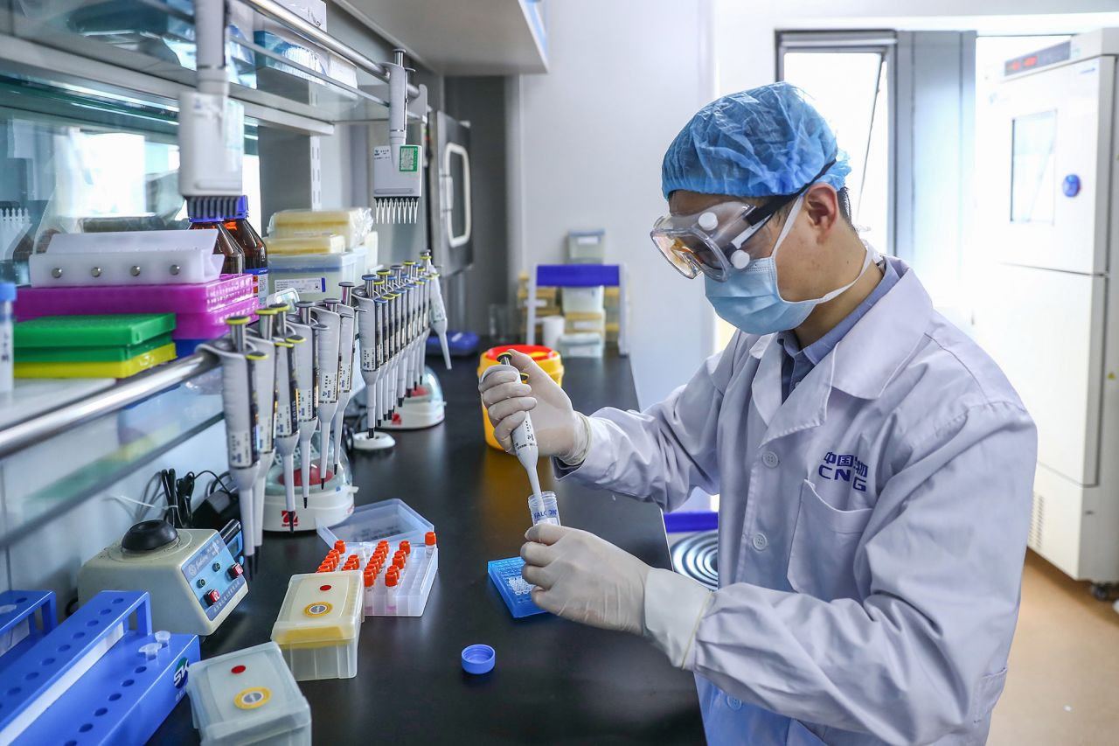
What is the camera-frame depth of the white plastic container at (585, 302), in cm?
350.8
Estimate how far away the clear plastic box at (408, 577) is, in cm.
132.9
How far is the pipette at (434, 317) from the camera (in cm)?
187.0
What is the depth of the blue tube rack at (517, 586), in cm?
138.6
